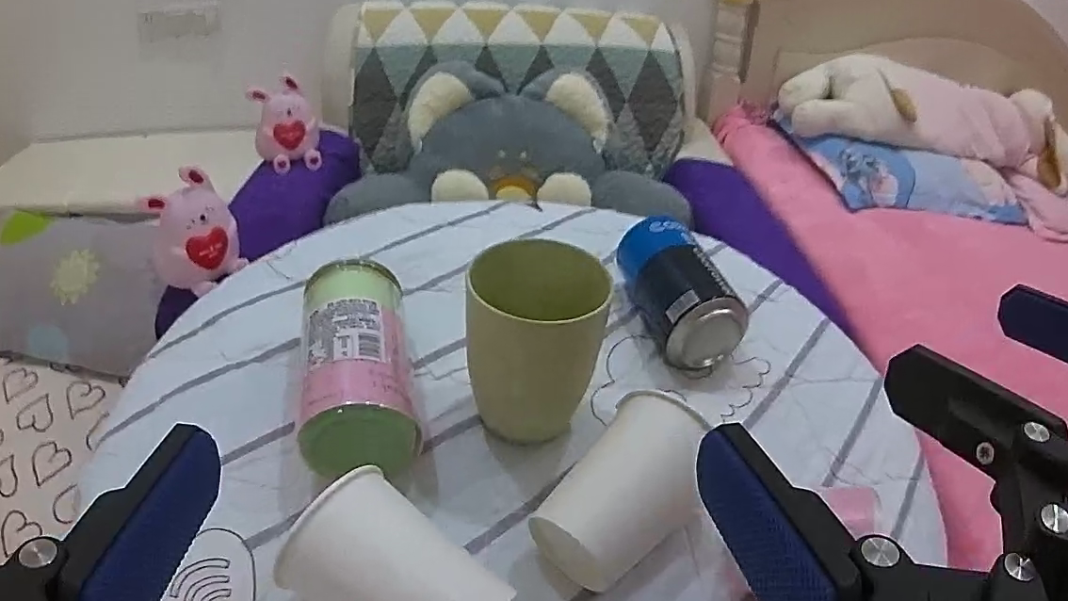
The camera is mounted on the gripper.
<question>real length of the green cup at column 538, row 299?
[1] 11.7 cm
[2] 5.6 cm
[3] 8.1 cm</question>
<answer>1</answer>
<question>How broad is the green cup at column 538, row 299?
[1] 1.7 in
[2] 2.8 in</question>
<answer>2</answer>
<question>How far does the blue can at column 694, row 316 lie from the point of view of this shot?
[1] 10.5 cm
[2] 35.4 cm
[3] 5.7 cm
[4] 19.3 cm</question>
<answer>2</answer>
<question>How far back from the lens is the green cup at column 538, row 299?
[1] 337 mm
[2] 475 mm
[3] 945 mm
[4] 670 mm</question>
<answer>1</answer>
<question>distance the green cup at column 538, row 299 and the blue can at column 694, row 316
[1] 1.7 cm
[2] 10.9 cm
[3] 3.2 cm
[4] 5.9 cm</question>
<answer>2</answer>
